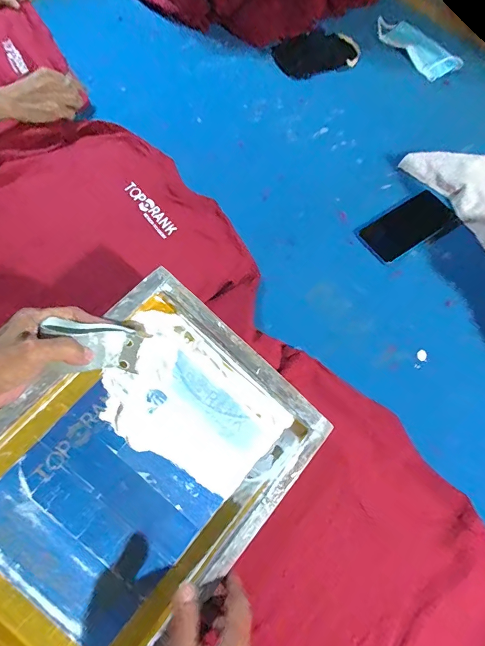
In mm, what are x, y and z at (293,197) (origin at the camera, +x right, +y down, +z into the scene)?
(88, -218, 661)

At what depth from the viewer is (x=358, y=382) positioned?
555mm

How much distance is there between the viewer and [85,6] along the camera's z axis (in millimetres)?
921

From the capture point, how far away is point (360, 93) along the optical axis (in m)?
0.772

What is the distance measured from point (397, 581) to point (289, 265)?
431mm

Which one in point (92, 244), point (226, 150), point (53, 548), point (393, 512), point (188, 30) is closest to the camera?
point (53, 548)

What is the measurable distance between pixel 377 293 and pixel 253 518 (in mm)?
367

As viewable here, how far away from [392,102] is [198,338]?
64.6 cm

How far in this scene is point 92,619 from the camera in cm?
40.4

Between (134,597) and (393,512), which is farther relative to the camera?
(393,512)

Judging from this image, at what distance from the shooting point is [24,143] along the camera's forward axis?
68.3 cm

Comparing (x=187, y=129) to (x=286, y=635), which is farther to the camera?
(x=187, y=129)

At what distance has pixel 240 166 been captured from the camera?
68.7cm

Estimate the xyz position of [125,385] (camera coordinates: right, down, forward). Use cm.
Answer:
(-14.2, 7.6, 46.3)

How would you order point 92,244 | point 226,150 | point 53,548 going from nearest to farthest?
point 53,548 → point 92,244 → point 226,150

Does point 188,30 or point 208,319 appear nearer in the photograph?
point 208,319

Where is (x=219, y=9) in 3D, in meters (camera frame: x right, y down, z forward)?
(-0.050, -0.673, 0.817)

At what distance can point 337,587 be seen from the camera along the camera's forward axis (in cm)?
43.6

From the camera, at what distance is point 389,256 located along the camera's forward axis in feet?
2.010

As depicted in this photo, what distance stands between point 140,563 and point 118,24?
42.50 inches

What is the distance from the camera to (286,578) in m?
0.439

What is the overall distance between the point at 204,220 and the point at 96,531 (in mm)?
470

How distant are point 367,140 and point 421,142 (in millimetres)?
108
